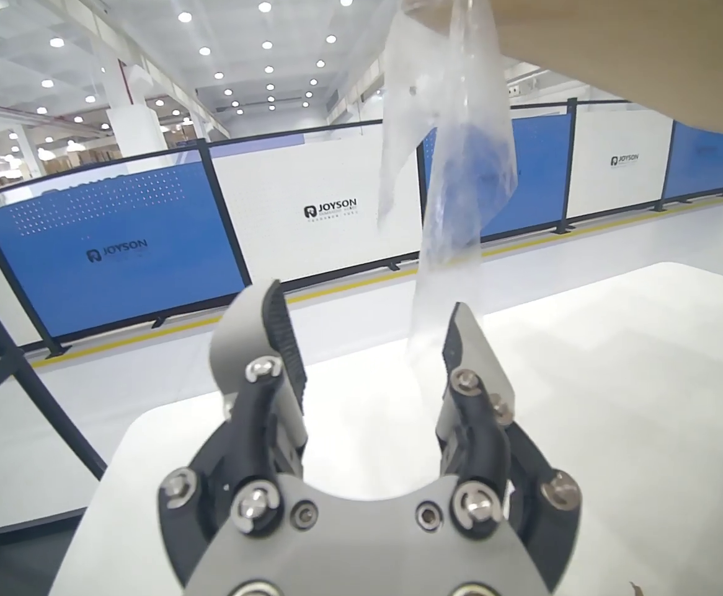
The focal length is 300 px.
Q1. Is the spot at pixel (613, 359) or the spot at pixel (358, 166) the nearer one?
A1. the spot at pixel (613, 359)

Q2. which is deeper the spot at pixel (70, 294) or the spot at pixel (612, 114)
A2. the spot at pixel (612, 114)

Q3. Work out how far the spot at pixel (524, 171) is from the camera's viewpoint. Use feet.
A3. 8.1 feet

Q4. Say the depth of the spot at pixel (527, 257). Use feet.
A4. 7.6 feet

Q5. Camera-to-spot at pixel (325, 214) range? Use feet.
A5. 7.3 feet

